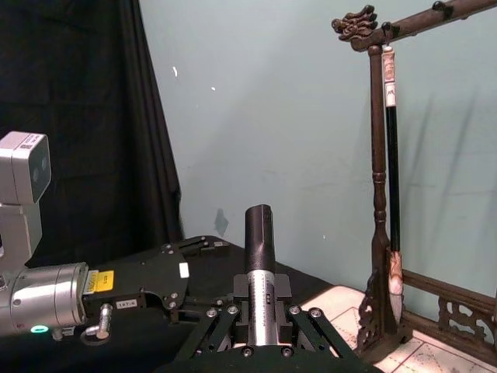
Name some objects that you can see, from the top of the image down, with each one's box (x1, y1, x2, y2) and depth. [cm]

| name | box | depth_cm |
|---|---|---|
| black curtain | [0, 0, 182, 266] | 77.5 |
| dark wooden brush stand | [332, 0, 497, 366] | 26.0 |
| calligraphy brush | [382, 46, 403, 325] | 28.7 |

